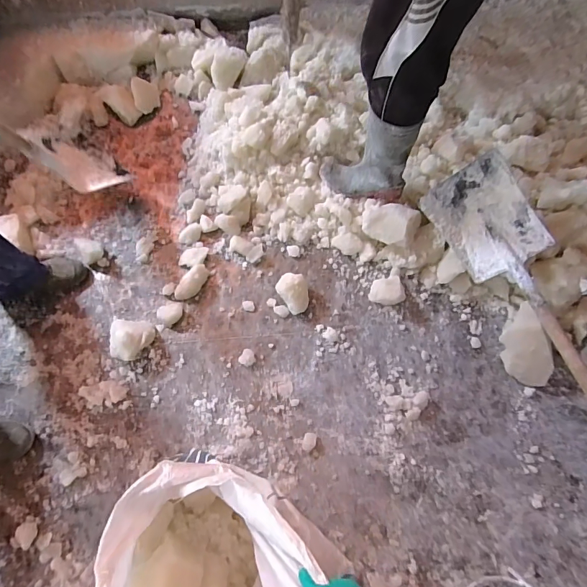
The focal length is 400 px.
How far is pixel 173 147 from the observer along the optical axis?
143.0cm

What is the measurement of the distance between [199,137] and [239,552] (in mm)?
1272

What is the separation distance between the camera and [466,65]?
137.3 centimetres

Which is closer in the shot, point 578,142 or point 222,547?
point 222,547

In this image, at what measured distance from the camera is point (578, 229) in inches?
43.85

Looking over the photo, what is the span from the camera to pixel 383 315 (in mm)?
1203

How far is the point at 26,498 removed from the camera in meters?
1.02

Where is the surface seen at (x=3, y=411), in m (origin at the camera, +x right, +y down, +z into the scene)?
(-0.788, 0.320, 1.093)

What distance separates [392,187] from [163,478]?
3.247 ft

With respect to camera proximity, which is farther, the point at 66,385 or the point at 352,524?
the point at 66,385

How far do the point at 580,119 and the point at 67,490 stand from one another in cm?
193.6

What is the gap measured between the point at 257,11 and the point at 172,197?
2.532ft

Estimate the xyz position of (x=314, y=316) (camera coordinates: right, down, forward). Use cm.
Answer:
(6.1, 6.8, 120.1)

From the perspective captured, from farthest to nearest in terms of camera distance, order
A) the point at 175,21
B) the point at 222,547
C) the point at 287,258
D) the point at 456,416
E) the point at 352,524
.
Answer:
the point at 175,21, the point at 287,258, the point at 456,416, the point at 352,524, the point at 222,547

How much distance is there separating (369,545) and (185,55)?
166.9 cm

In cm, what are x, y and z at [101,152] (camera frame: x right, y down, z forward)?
(-60.5, -44.6, 126.7)

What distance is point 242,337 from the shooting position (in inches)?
46.19

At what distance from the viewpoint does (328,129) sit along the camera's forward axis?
49.87 inches

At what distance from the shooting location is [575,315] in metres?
1.17

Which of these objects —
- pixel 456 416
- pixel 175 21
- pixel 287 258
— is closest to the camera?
pixel 456 416

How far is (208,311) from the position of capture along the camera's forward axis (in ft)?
3.95

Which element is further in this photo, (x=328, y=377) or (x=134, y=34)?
(x=134, y=34)

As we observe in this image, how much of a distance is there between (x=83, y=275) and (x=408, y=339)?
1.01 meters
